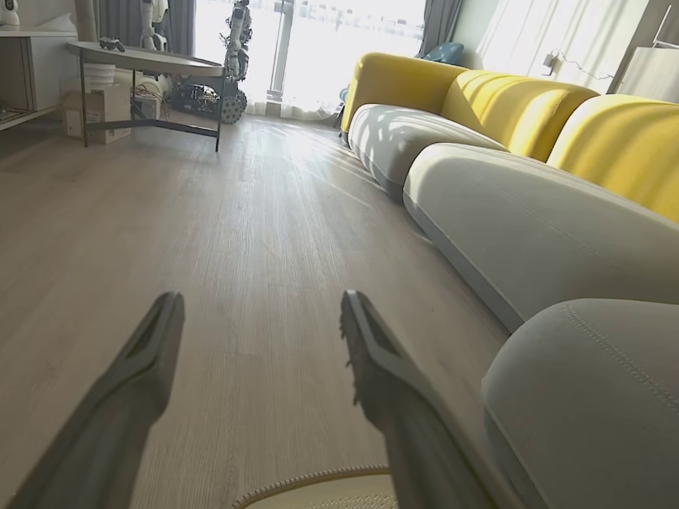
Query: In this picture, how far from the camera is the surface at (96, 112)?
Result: around 1.83 m
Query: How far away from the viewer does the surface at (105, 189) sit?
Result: around 1.45 m
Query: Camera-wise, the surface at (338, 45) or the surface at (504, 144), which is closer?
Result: the surface at (504, 144)
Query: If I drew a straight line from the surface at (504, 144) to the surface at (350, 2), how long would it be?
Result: around 2.27 m
